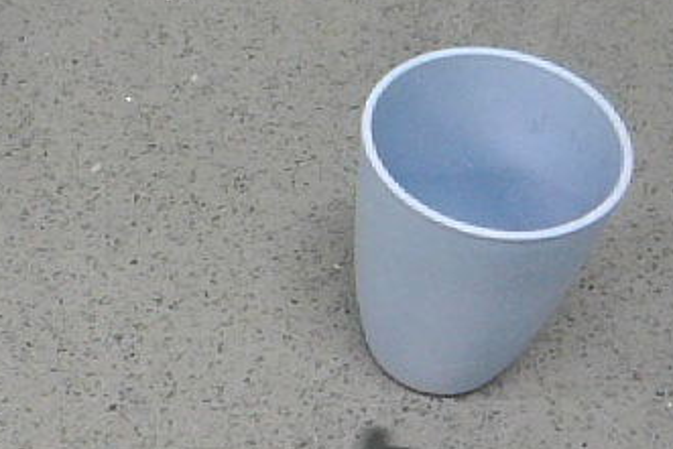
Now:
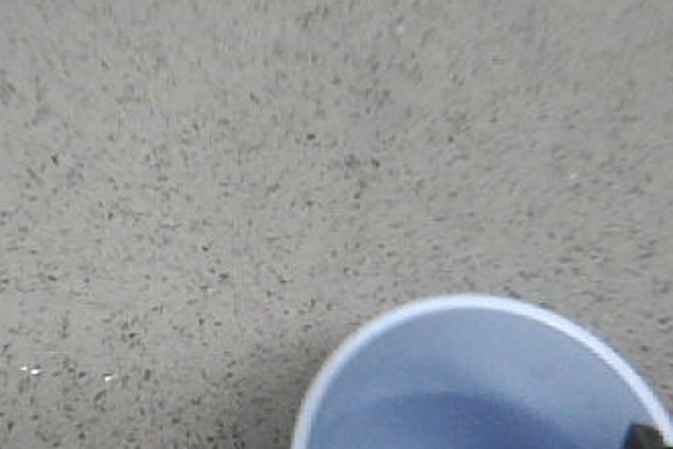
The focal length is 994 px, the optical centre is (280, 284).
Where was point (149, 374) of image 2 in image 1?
[252, 208]
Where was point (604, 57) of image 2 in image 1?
[611, 48]
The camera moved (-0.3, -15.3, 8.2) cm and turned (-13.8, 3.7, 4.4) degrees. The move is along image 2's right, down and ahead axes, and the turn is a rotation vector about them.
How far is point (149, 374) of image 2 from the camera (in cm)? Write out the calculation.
Same point in image 1: (252, 208)
Lens distortion: small
Corrected for the turn = (252, 208) rotated by (13.8, -3.7, -4.4) degrees = (169, -38)
Shift in y = -38 − 374 = -412 px
Pixels from centre = -38 − 284 = -322 px
Depth = (focal length × move down − pixels from centre × move ahead) ÷ shift = (994 × (-15.3) − (-322) × 8.2) ÷ (-412) = (-15208.2 − (-2640.4)) ÷ (-412) = -12567.8 ÷ (-412) = 30.5 cm
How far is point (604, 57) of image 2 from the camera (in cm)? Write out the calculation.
Same point in image 1: (611, 48)
Lens distortion: small
Corrected for the turn = (611, 48) rotated by (13.8, -3.7, -4.4) degrees = (539, -243)
Shift in y = -243 − 57 = -300 px
Pixels from centre = -243 − 284 = -527 px
Depth = (focal length × move down − pixels from centre × move ahead) ÷ shift = (994 × (-15.3) − (-527) × 8.2) ÷ (-300) = (-15208.2 − (-4321.4)) ÷ (-300) = -10886.8 ÷ (-300) = 36.3 cm
